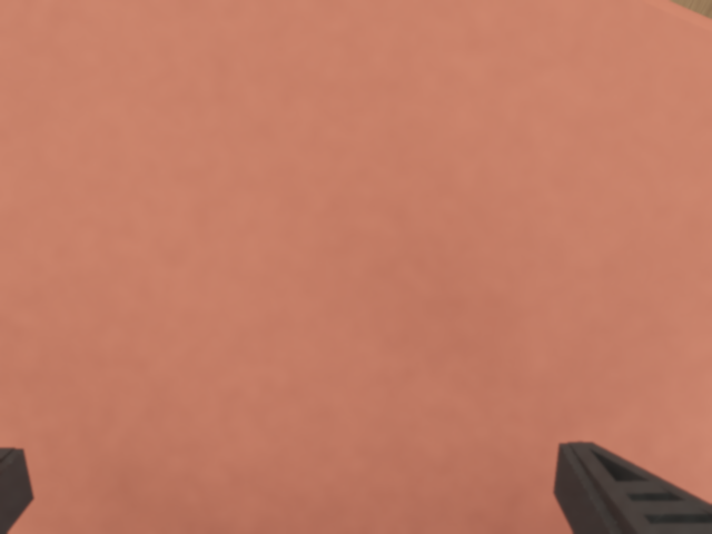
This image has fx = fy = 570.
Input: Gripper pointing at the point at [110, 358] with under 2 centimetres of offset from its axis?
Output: No
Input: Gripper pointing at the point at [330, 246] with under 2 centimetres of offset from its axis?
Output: No
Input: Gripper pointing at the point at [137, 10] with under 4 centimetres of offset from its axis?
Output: No
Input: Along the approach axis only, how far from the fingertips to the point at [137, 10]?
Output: Around 12 millimetres to go.
